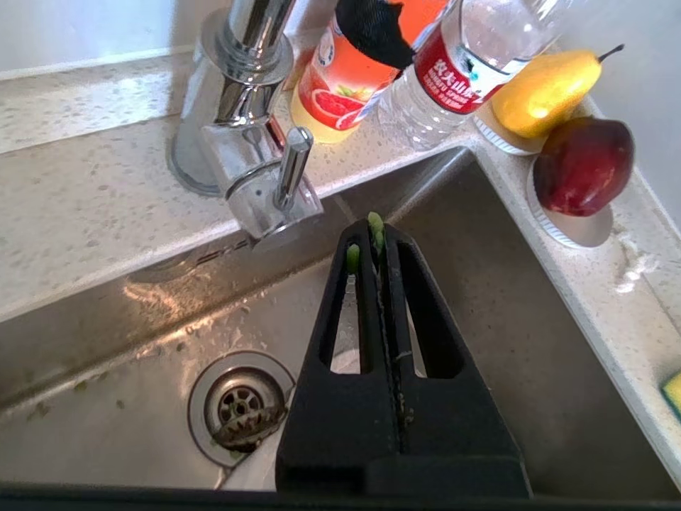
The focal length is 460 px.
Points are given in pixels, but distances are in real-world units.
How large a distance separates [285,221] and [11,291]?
0.154 metres

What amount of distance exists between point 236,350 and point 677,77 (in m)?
0.502

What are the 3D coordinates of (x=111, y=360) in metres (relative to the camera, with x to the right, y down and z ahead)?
(-0.222, 0.101, 0.433)

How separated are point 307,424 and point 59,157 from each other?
0.266 meters

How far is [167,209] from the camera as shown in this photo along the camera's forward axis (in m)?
0.290

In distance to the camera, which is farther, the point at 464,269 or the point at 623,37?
the point at 464,269

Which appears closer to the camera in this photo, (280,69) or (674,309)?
(280,69)

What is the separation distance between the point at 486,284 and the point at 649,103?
0.235m

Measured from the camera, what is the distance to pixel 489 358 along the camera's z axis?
550 mm

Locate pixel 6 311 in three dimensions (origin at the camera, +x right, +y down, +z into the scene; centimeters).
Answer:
(-17.8, 3.0, 23.7)

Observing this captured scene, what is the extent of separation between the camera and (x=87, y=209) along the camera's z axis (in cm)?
27.0

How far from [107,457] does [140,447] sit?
0.092 feet

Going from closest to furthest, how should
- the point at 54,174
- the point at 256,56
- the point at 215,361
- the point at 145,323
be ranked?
1. the point at 256,56
2. the point at 54,174
3. the point at 145,323
4. the point at 215,361

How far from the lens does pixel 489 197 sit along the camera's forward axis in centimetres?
46.2

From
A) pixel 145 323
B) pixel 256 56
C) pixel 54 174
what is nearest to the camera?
pixel 256 56

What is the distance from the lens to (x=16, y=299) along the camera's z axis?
0.787 feet

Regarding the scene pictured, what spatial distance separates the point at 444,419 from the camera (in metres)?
0.073

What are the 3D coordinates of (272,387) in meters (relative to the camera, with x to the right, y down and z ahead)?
(-0.074, 0.143, 0.493)

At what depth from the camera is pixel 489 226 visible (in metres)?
0.475

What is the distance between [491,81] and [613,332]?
0.271 m

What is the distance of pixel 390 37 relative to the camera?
0.260m

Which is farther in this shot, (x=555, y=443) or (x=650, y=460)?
(x=555, y=443)

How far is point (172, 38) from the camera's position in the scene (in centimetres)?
26.1
